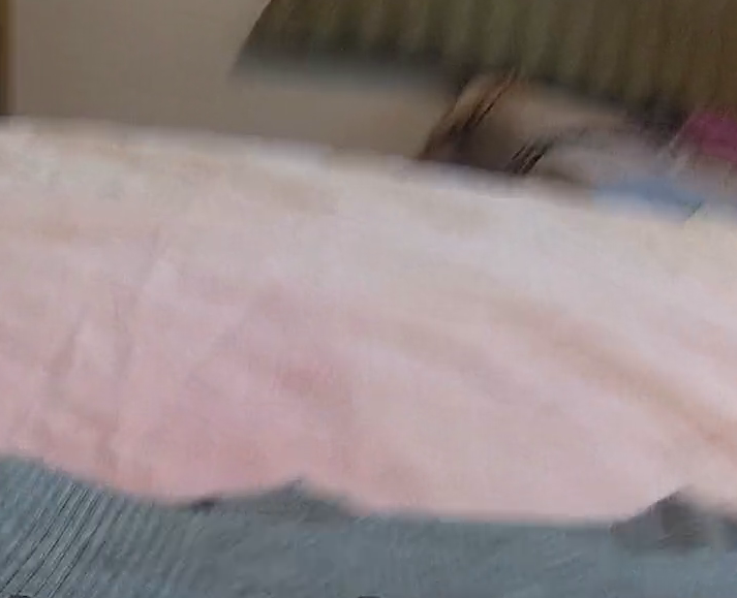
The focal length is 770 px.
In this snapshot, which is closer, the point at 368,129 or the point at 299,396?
the point at 299,396

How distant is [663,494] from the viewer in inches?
11.82

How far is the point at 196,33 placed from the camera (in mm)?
1255

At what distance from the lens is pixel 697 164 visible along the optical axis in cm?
111.7

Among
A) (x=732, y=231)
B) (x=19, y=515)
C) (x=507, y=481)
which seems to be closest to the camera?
(x=19, y=515)

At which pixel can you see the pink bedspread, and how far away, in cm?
(102, 319), 32.8 cm

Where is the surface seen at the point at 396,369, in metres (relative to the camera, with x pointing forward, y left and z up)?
(0.339, -0.012, -0.030)

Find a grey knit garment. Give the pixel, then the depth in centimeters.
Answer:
(309, 567), 22.1 centimeters

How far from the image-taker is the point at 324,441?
0.284 m

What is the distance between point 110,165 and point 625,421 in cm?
37.2

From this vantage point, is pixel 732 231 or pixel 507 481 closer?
pixel 507 481

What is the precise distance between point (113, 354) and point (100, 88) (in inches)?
42.93

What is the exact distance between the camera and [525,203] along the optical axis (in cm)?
60.9

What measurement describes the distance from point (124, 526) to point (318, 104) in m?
1.214

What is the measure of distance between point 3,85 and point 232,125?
0.411m

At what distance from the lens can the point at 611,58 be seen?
1.385m

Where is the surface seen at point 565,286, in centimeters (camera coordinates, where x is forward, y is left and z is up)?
(46.9, -12.2, 1.0)

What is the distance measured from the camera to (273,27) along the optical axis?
1260 mm

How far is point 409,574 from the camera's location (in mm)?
228
